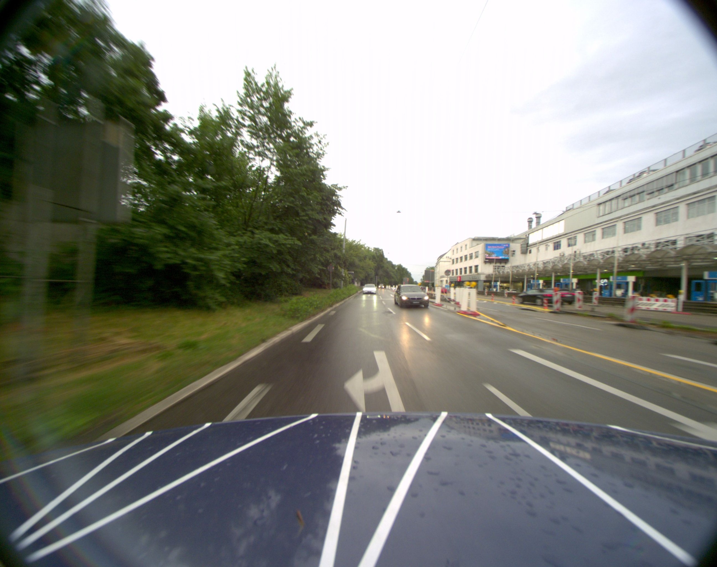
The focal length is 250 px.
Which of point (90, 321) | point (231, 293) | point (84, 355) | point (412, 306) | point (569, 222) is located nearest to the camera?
point (84, 355)

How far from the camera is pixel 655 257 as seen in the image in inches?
867

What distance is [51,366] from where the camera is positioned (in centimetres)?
374

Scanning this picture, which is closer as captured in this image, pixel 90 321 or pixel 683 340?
pixel 90 321

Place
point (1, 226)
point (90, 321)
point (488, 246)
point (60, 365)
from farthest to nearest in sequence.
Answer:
1. point (488, 246)
2. point (1, 226)
3. point (90, 321)
4. point (60, 365)

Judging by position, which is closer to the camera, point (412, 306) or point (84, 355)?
point (84, 355)

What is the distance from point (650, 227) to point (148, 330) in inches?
1991

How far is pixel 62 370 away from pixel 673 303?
32225 mm

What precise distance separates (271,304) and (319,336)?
725cm

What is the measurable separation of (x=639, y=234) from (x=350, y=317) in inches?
1740

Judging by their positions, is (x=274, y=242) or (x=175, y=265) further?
(x=274, y=242)

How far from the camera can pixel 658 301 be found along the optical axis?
18760mm

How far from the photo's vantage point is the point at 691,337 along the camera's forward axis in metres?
7.71

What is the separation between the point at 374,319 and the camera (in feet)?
37.0

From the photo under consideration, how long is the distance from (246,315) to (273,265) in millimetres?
2839

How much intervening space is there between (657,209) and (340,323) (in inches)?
1750

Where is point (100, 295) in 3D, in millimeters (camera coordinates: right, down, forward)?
(-7927, 283, 7695)

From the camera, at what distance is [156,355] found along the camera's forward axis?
15.5 ft

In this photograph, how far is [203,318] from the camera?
26.8 feet

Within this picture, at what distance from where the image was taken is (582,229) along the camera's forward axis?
4454 cm

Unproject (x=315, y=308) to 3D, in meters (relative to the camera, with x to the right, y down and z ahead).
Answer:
(-2.34, 1.15, 13.31)

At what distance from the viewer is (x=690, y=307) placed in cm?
1802

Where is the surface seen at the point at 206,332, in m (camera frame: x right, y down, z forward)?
(-4.08, 1.22, 6.69)
